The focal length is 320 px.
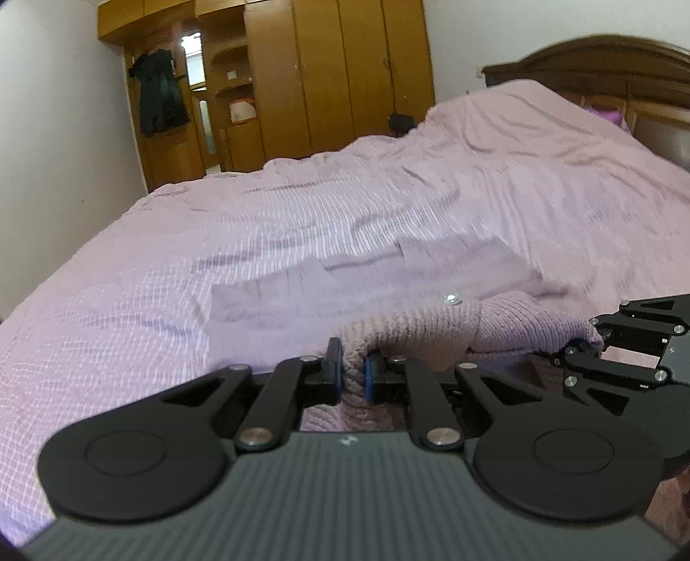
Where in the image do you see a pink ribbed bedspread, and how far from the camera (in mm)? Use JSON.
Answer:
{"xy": [301, 215], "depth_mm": 707}

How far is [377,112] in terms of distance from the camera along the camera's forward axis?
278.9 centimetres

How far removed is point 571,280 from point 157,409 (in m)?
0.416

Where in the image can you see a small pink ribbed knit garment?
[423, 332]

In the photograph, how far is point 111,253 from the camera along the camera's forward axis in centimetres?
66.9

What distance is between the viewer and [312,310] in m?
0.383

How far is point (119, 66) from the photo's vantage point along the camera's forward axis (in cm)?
211.3

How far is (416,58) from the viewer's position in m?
2.588

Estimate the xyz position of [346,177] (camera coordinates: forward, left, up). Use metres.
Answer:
(1.011, 0.012, 0.313)

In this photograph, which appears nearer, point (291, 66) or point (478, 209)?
point (478, 209)

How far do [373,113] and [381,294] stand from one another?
2853 mm

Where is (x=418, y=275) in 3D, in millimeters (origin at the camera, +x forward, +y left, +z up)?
(421, -90, -3)

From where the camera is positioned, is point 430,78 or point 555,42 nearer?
point 555,42

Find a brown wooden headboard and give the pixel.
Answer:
(604, 64)

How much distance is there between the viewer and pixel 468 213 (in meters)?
0.586

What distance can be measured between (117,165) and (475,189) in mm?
3041

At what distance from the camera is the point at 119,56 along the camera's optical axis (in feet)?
6.794

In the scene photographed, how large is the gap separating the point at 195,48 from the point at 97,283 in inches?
129.68

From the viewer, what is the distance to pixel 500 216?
22.28 inches

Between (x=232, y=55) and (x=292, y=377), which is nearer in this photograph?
(x=292, y=377)
